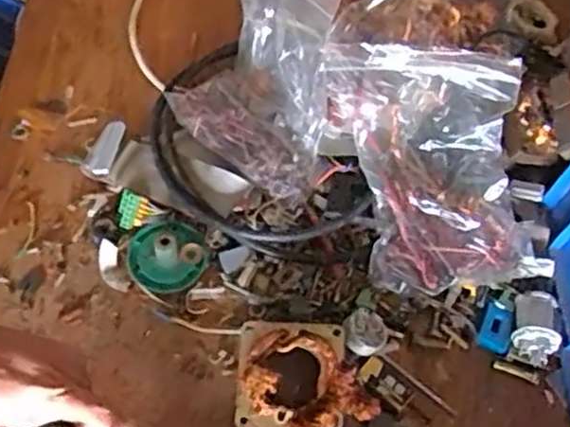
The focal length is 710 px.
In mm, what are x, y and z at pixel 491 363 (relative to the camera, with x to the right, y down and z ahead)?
(176, 127, 604)

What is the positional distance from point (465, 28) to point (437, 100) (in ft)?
0.303

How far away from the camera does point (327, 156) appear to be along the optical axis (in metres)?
0.667

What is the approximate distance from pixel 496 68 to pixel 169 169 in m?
0.302

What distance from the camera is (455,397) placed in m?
0.594

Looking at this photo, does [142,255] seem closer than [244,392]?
No

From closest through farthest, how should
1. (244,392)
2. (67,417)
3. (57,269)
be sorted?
(67,417) < (244,392) < (57,269)

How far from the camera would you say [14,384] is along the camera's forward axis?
0.374 metres

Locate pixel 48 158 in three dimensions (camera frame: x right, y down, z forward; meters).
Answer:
(-0.223, -0.052, 0.670)

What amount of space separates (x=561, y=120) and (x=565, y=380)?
22.3cm

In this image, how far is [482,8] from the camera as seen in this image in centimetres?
66.9

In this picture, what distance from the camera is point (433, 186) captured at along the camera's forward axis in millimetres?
614

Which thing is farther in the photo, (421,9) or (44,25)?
(44,25)

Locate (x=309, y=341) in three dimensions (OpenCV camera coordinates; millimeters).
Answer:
(19, 99, 549)

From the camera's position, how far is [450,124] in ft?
2.035

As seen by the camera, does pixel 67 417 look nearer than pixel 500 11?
Yes

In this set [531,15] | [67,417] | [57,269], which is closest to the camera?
[67,417]

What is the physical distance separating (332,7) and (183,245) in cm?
24.0

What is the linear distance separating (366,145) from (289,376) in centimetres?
21.3

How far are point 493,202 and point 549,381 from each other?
0.526ft

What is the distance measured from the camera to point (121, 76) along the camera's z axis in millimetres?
731

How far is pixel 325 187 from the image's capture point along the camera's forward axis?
0.663m

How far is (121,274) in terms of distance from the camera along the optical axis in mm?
615
